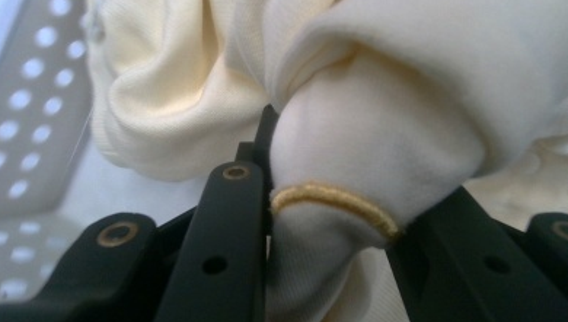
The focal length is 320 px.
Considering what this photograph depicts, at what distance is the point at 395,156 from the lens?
0.207 ft

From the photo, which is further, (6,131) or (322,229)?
(6,131)

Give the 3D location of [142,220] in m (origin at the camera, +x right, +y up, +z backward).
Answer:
(-0.029, -0.012, -0.066)

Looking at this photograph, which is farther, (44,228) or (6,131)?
(44,228)

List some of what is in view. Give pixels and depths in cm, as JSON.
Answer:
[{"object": "soft cream knit garment", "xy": [392, 118], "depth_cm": 6.3}]

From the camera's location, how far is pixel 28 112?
0.481 feet

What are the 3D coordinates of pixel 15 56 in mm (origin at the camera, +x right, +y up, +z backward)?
(-112, 44, -133)

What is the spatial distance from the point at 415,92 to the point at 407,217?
0.027 meters

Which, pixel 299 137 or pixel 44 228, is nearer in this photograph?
pixel 299 137

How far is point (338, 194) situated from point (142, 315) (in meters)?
0.043

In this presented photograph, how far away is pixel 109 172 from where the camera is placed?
0.175 metres

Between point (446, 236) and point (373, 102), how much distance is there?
0.098ft

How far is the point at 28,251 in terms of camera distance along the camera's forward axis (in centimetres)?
14.5

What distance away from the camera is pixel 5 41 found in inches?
5.05

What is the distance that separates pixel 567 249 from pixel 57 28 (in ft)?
0.627

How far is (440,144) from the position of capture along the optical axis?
2.45 inches

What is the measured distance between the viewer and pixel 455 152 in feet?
0.206

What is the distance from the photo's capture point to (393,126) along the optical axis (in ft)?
0.205
